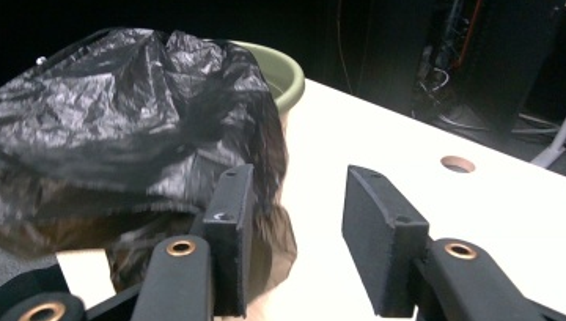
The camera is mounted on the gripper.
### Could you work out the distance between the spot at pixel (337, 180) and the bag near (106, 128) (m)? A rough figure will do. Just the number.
0.36

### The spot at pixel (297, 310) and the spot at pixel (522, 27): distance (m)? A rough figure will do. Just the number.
1.86

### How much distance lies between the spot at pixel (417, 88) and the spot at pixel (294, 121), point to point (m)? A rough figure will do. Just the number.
1.44

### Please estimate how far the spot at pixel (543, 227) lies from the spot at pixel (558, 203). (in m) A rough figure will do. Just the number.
0.06

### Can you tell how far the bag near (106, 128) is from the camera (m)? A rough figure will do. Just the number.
0.17

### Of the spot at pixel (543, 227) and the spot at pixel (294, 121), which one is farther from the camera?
spot at pixel (294, 121)

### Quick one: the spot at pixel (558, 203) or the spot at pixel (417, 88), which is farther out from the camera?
spot at pixel (417, 88)

